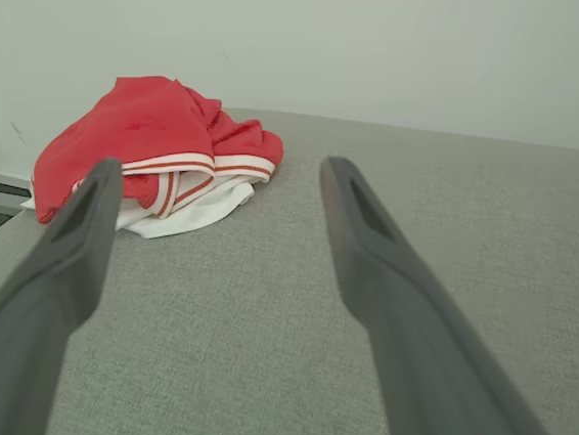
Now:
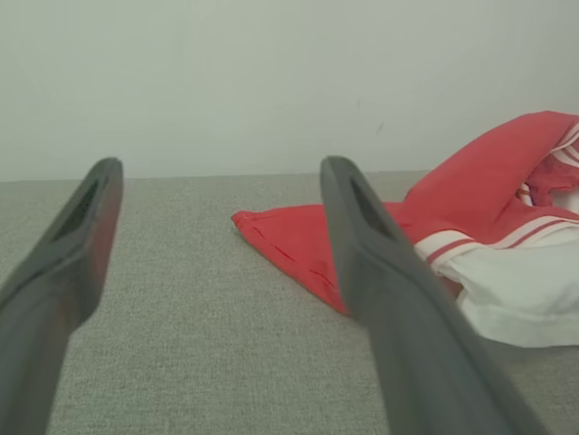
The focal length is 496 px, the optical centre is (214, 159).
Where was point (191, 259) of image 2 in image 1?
[487, 200]
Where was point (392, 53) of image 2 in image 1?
out of view
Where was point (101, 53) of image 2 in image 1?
[384, 2]
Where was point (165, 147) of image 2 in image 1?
[428, 102]
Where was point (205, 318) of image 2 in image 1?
[509, 251]
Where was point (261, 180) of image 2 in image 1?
[548, 145]
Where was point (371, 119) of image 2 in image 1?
out of view
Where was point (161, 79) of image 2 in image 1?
[440, 33]
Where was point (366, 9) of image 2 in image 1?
out of view
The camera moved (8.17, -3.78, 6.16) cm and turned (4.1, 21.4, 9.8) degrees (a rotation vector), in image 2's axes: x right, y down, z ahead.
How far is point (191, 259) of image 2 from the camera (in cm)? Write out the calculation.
Same point in image 1: (487, 200)
Lens distortion: small
Without the rotation = (487, 200) rotated by (-4.1, -21.4, -9.8) degrees = (286, 202)
Disparity in x = 286 - 191 = 95 px
Pixels from centre = 286 - 214 = 72 px
Depth = (focal length × move right - pixels from centre × move ahead) / disparity = (496 × 8.17 - 72 × 6.16) / 95 = (4052.32 - 443.52) / 95 = 3608.8 / 95 = 38.0 cm
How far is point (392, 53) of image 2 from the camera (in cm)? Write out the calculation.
Same point in image 1: out of view, so can't triangulate
Depth ≈ 65.0 cm
